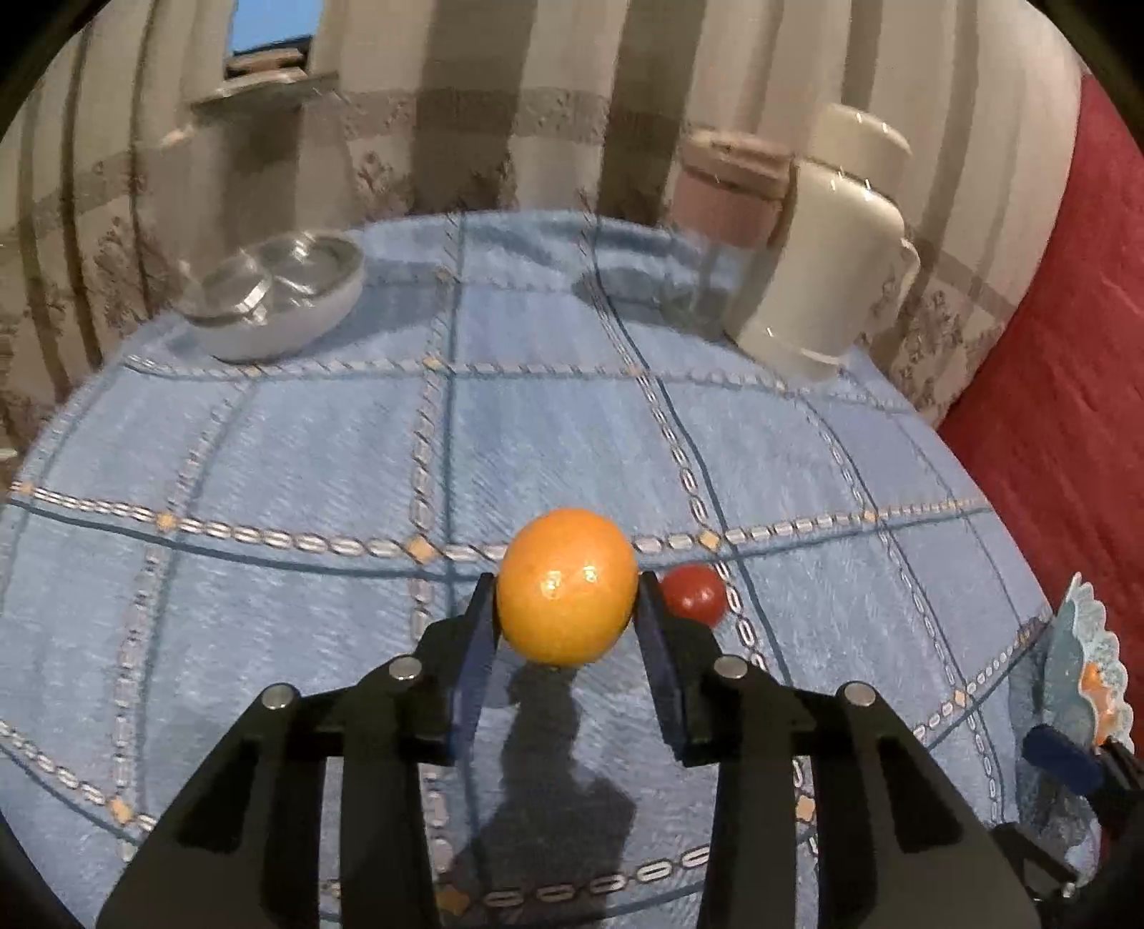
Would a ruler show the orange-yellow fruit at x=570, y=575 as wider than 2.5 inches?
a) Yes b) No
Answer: b) No
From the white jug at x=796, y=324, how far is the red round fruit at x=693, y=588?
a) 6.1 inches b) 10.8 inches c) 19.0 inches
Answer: b) 10.8 inches
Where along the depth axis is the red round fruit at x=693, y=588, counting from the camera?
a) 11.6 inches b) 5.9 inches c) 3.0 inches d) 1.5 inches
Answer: b) 5.9 inches
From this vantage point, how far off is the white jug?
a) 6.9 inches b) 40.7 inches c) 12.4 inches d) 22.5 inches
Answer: c) 12.4 inches
